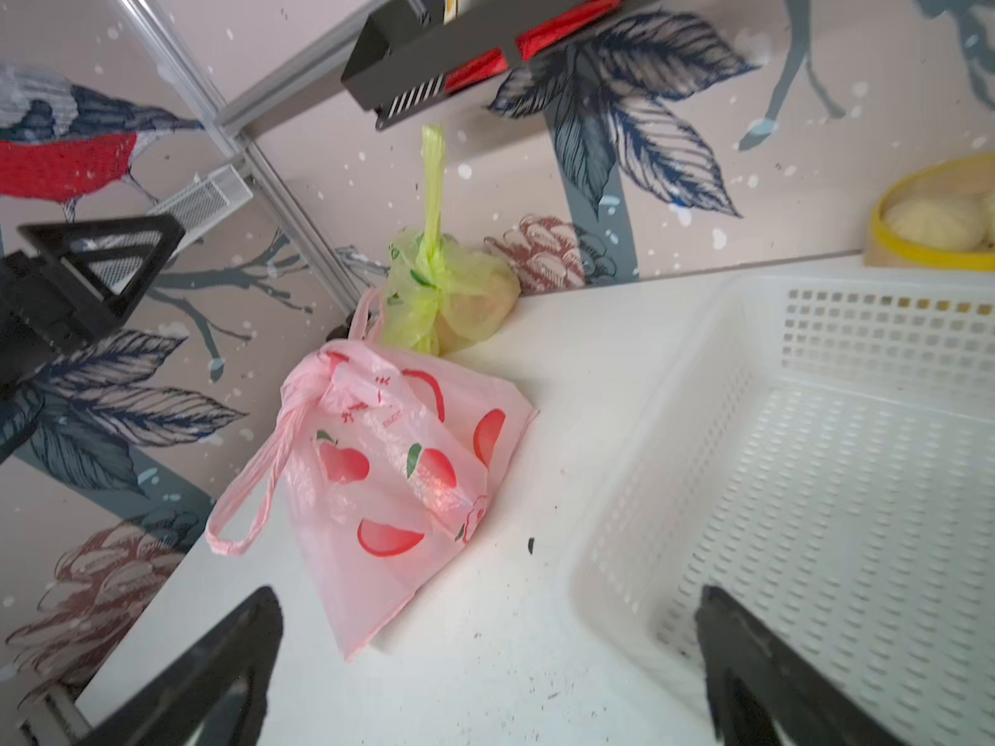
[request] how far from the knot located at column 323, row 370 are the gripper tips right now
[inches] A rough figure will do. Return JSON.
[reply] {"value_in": 14}
